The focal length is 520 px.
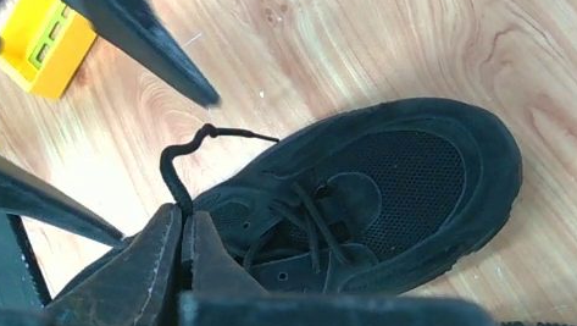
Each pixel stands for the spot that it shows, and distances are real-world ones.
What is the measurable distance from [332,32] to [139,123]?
156 mm

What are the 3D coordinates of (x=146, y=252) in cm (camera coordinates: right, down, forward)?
(-2.9, 1.8, 10.3)

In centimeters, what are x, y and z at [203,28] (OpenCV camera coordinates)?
(-6.2, -9.6, 37.0)

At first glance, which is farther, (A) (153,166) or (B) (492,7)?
(A) (153,166)

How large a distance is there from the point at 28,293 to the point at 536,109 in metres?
0.39

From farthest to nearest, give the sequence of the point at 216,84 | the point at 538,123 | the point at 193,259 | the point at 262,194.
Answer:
the point at 216,84 > the point at 538,123 > the point at 262,194 > the point at 193,259

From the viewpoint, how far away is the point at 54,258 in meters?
0.40

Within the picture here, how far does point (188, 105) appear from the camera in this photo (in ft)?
1.21

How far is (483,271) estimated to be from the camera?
30.0 cm

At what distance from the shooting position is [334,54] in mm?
335

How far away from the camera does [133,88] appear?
388mm

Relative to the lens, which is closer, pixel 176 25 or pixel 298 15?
pixel 298 15

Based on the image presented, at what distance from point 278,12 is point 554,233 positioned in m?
0.20

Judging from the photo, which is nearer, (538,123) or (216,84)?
(538,123)

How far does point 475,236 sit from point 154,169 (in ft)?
0.72

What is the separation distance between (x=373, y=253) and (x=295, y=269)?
0.118 feet

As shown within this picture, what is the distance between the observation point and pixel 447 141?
251 millimetres

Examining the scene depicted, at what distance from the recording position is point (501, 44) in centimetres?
30.4

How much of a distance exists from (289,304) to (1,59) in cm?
44.3

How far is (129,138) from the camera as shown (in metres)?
0.39

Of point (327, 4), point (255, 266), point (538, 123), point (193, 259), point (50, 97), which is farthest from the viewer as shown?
point (50, 97)

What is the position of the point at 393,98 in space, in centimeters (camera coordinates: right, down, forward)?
(6.0, -3.8, 32.2)

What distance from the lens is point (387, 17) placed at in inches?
12.83
